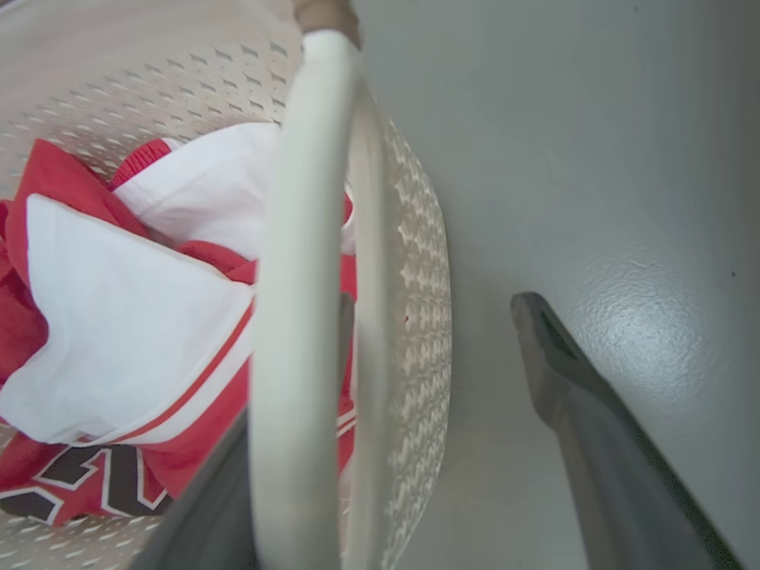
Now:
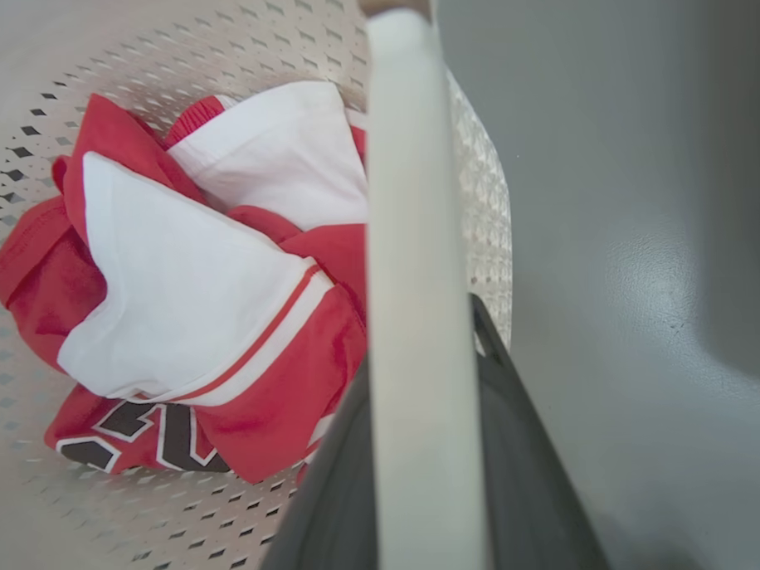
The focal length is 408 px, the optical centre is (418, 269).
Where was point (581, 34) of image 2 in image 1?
[491, 122]
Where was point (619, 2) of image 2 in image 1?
[556, 61]
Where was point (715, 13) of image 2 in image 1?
[743, 80]
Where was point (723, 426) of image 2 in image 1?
out of view
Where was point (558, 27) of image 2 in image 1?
[450, 110]
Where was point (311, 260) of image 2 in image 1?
moved
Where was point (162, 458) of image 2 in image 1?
moved
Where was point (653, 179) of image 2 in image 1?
[650, 416]
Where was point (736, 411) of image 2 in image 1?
out of view
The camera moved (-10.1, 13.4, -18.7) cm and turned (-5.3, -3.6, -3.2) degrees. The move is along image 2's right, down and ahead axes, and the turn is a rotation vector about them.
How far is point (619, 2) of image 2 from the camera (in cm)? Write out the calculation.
Match in image 1: (556, 61)
Lens distortion: too large to triangulate
Depth by eye ≈ 37.6 cm
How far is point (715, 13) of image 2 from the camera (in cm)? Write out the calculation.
Match in image 1: (743, 80)
Lens distortion: too large to triangulate
Depth by eye ≈ 34.4 cm
